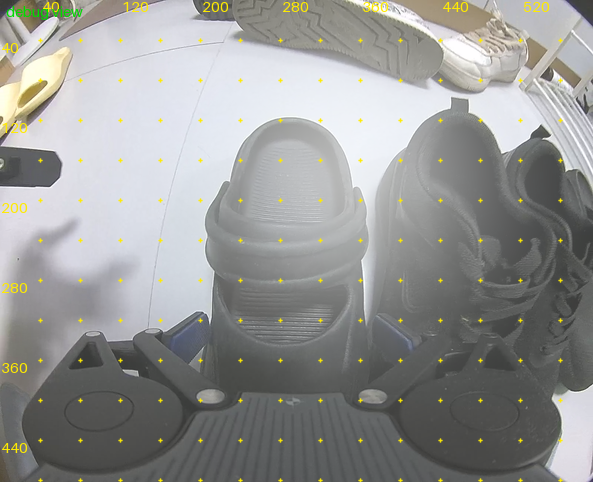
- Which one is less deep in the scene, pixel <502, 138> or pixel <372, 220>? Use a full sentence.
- Of pixel <502, 138> and pixel <372, 220>, the lower depth value goes to pixel <372, 220>.
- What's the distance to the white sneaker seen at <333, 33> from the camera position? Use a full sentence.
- From where the picture was taken, the white sneaker seen at <333, 33> is about 26.6 cm away.
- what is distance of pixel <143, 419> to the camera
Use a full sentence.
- From the viewpoint of this photo, pixel <143, 419> is 4.3 cm away.
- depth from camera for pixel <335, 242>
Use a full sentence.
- The depth of pixel <335, 242> is 12.0 cm.
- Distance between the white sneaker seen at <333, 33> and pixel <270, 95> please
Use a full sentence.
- The white sneaker seen at <333, 33> and pixel <270, 95> sit about 12.6 cm from each other.
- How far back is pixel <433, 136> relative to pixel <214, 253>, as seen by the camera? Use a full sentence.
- Relative to the camera, pixel <433, 136> is deeper than pixel <214, 253> by 3.4 cm.
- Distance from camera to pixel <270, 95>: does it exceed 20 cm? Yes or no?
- yes
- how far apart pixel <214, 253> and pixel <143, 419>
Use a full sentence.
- Pixel <214, 253> and pixel <143, 419> are 8.7 cm apart.
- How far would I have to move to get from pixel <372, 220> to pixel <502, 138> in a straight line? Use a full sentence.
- A string stretched from pixel <372, 220> to pixel <502, 138> would measure 26.7 cm.
